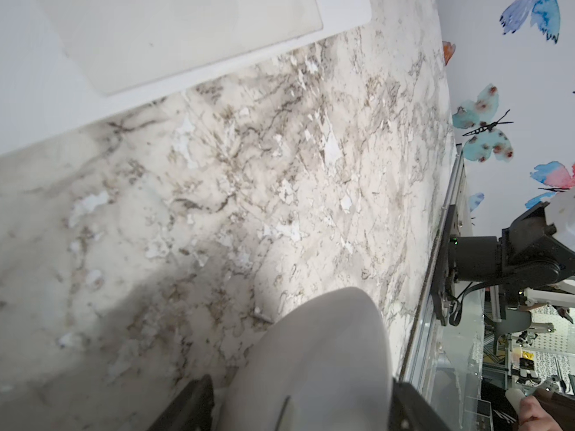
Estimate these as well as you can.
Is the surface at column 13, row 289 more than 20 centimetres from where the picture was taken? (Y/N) N.
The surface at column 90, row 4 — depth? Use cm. Around 7.9 centimetres.
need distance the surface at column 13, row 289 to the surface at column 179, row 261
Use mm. I get 42 millimetres.
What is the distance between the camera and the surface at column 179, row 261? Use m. Somewhere near 0.102 metres.
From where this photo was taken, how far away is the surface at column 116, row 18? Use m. Close to 0.084 metres.
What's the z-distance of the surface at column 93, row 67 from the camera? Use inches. Approximately 3.1 inches.
